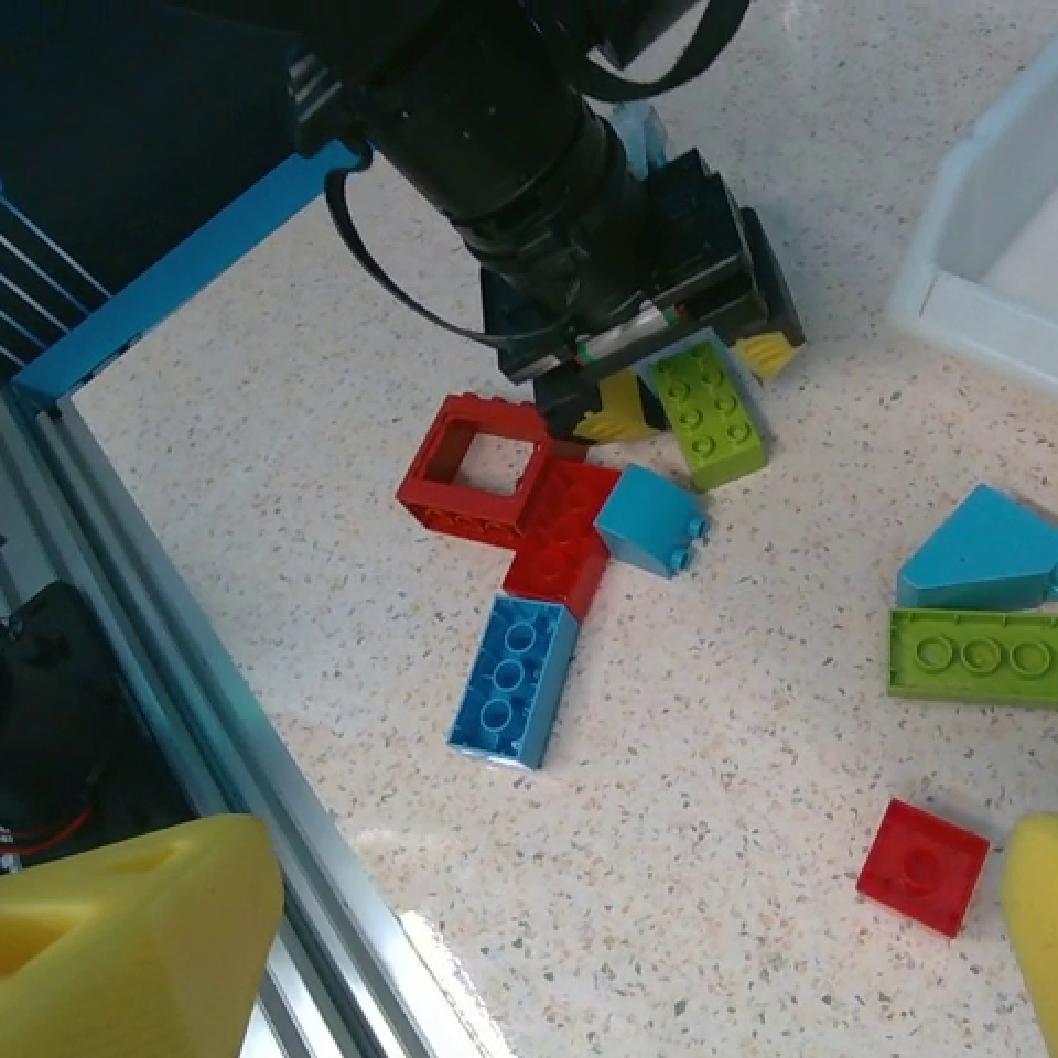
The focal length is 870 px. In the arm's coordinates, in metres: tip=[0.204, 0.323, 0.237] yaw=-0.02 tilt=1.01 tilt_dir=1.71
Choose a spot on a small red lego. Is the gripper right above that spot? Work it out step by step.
Small red lego: pixel (926, 867)
Going straight down, the gripper lands at: (811, 979)
Error right in the image ≈ 0.041 m
Error up in the image ≈ 0.029 m
Image right, in the arm's axes = (cos(yaw), sin(yaw)) = (cos(-0.02), sin(-0.02)) = (1.000, -0.020)
Image up, in the arm's axes = (-sin(yaw), cos(yaw)) = (0.020, 1.000)
Move = error right * image right + error up * image up = 0.041 * (1.000, -0.020) + 0.029 * (0.020, 1.000) = (0.042, 0.028) m
Target = tip + move = (0.204, 0.323) + (0.042, 0.028) = (0.246, 0.351) m
Length of the move = sqrt(0.042^2 + 0.028^2) = 0.050 m
Lined up (within 0.02 m)? 0.050 >= 0.02, so no
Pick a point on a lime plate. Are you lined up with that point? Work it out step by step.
Lime plate: pixel (986, 657)
Going straight down, the gripper lands at: (811, 979)
Error right in the image ≈ 0.074 m
Error up in the image ≈ 0.101 m
Image right, in the arm's axes = (cos(yaw), sin(yaw)) = (cos(-0.02), sin(-0.02)) = (1.000, -0.020)
Image up, in the arm's axes = (-sin(yaw), cos(yaw)) = (0.020, 1.000)
Move = error right * image right + error up * image up = 0.074 * (1.000, -0.020) + 0.101 * (0.020, 1.000) = (0.076, 0.100) m
Target = tip + move = (0.204, 0.323) + (0.076, 0.100) = (0.280, 0.423) m
Length of the move = sqrt(0.076^2 + 0.100^2) = 0.126 m
Lined up (within 0.02 m)? 0.126 >= 0.02, so no
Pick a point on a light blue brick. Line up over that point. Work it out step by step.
Light blue brick: pixel (651, 519)
Going straight down, the gripper lands at: (811, 979)
Error right in the image ≈ -0.042 m
Error up in the image ≈ 0.165 m
Image right, in the arm's axes = (cos(yaw), sin(yaw)) = (cos(-0.02), sin(-0.02)) = (1.000, -0.020)
Image up, in the arm's axes = (-sin(yaw), cos(yaw)) = (0.020, 1.000)
Move = error right * image right + error up * image up = -0.042 * (1.000, -0.020) + 0.165 * (0.020, 1.000) = (-0.039, 0.166) m
Target = tip + move = (0.204, 0.323) + (-0.039, 0.166) = (0.165, 0.489) m
Length of the move = sqrt((-0.039)^2 + 0.166^2) = 0.171 m
Already lined up (within 0.02 m)? 0.171 >= 0.02, so no
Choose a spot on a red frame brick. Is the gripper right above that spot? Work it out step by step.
Red frame brick: pixel (479, 463)
Going straight down, the gripper lands at: (811, 979)
Error right in the image ≈ -0.133 m
Error up in the image ≈ 0.225 m
Image right, in the arm's axes = (cos(yaw), sin(yaw)) = (cos(-0.02), sin(-0.02)) = (1.000, -0.020)
Image up, in the arm's axes = (-sin(yaw), cos(yaw)) = (0.020, 1.000)
Move = error right * image right + error up * image up = -0.133 * (1.000, -0.020) + 0.225 * (0.020, 1.000) = (-0.129, 0.228) m
Target = tip + move = (0.204, 0.323) + (-0.129, 0.228) = (0.075, 0.551) m
Length of the move = sqrt((-0.129)^2 + 0.228^2) = 0.262 m
Lined up (within 0.02 m)? 0.262 >= 0.02, so no
